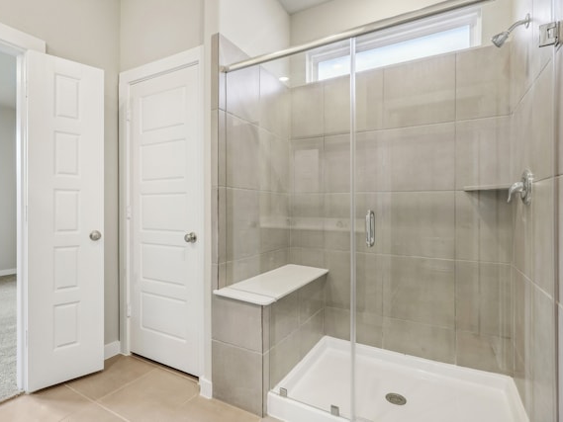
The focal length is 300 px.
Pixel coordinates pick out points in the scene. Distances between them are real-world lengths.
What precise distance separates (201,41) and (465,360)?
2676 millimetres

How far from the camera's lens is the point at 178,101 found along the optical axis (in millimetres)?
2065

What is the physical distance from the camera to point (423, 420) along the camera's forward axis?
61.9 inches

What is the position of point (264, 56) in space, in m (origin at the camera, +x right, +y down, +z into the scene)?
(-0.11, -0.95, 1.84)

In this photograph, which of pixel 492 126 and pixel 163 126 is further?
pixel 163 126

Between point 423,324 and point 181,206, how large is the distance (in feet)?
5.99

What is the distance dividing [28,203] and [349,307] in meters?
2.13

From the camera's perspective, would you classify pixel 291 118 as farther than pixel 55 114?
Yes

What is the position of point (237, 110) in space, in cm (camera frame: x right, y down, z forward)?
(-29, -67, 196)

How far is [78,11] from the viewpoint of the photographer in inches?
79.8

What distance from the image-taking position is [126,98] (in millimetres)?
2243

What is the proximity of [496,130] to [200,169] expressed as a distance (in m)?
1.81

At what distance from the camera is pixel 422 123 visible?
6.48ft

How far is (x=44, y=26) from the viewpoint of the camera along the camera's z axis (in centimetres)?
185

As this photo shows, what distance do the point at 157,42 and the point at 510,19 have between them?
2186mm

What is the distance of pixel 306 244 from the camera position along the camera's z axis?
7.63 feet

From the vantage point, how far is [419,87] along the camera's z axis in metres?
1.98

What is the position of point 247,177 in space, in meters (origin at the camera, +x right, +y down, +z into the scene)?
(-0.23, -0.23, 2.03)

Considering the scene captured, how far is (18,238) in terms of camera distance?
1.78 m

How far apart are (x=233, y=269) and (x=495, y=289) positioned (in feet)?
5.22

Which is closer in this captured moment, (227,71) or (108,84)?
(227,71)
